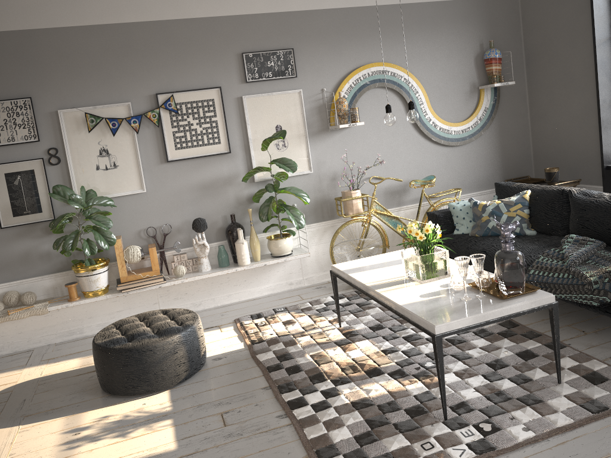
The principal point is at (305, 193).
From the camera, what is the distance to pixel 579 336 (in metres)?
3.34

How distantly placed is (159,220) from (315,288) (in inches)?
62.6

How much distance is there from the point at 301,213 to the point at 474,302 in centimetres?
228

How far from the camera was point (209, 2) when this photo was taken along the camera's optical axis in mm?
4724

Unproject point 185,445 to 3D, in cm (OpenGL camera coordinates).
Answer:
(-62, -130, -272)

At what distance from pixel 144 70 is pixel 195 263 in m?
1.77

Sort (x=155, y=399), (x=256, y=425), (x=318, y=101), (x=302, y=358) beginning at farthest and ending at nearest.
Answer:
(x=318, y=101) > (x=302, y=358) > (x=155, y=399) > (x=256, y=425)

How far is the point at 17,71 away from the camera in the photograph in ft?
14.1

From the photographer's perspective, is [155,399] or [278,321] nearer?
[155,399]

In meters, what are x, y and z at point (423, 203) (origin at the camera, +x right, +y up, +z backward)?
(1.23, -0.11, -5.50)

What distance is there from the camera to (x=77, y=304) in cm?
429

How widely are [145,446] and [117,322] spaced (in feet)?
3.87

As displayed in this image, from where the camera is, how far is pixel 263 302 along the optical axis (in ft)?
16.0

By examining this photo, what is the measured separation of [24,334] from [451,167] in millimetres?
4346

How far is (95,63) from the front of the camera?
4477mm

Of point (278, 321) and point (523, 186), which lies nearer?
point (278, 321)

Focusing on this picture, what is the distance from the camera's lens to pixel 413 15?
210 inches

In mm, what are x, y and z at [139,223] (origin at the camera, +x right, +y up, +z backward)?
(-1470, -275, -4685)

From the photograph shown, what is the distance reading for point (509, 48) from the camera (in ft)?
18.7

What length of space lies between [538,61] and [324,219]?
284cm

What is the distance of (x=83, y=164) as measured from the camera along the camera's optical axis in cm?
449

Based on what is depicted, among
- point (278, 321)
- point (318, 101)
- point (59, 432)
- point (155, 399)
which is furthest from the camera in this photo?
point (318, 101)
